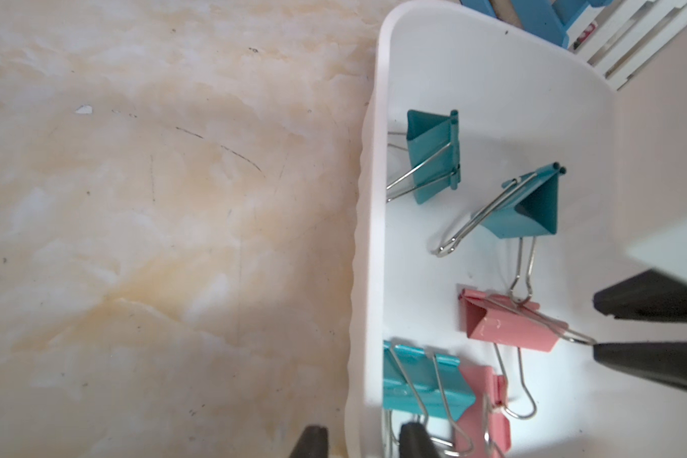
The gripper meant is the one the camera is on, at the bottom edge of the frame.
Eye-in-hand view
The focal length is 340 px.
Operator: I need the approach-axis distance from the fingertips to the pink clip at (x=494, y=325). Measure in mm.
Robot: 78 mm.
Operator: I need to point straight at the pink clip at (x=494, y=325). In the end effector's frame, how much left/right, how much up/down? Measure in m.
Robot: Right 0.071 m, down 0.023 m.
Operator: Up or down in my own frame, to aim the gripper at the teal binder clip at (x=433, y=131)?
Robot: Up.
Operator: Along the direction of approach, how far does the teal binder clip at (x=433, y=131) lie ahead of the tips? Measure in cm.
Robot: 11.1 cm.
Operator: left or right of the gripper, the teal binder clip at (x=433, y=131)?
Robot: Right.
